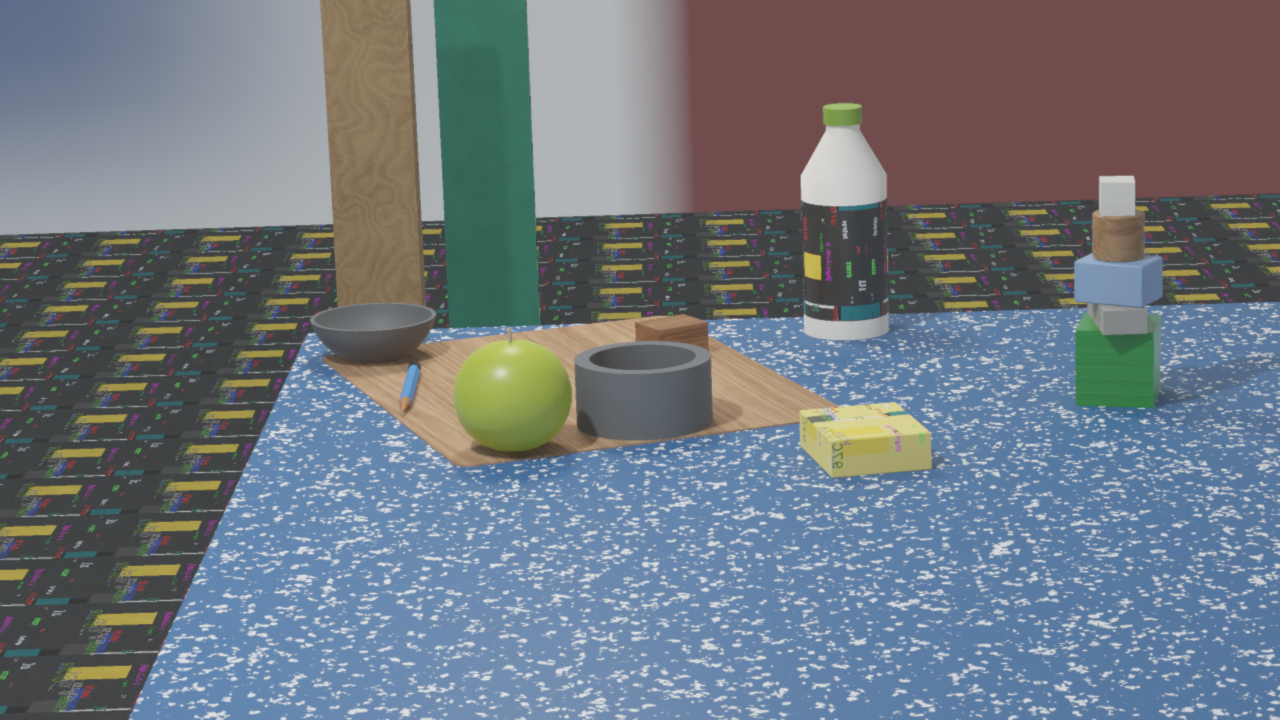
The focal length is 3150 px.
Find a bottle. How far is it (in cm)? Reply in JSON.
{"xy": [844, 233], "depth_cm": 245.3}
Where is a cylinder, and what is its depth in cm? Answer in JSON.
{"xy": [1119, 237], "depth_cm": 222.8}
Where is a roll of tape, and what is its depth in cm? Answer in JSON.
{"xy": [643, 390], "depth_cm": 218.9}
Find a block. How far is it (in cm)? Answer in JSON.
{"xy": [1117, 195], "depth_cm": 222.8}
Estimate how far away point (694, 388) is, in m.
2.205
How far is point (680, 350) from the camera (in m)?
2.259
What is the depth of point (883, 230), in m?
2.471
